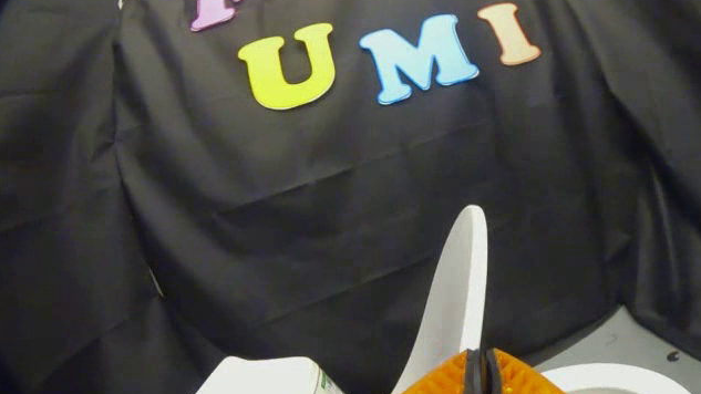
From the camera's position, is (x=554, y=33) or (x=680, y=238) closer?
(x=680, y=238)

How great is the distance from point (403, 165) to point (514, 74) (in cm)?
55.3

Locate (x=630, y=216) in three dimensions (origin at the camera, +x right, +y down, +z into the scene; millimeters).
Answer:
(1011, 84, 1039)

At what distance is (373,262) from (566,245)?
0.679m

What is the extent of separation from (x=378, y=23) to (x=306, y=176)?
2.132 feet

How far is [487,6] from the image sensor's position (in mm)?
1138

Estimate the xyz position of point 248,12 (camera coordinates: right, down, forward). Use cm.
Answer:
(-45.2, -75.1, 116.5)

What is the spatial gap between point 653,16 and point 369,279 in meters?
1.379

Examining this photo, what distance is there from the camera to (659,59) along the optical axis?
2.524 feet

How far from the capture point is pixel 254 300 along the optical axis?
1046mm

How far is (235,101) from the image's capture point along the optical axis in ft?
3.676

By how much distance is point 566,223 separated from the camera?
109.9 cm

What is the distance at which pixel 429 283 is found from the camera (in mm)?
1102

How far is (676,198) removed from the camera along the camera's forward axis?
826 millimetres

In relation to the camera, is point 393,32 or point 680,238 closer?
point 680,238

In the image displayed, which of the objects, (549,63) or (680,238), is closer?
(680,238)

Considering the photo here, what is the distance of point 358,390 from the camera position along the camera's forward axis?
107.3 centimetres

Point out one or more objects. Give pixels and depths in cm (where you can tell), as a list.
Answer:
- white toilet lid [455,292]
- floor [621,344]: 86.2 cm
- black cloth wall [322,209]: 111.1 cm
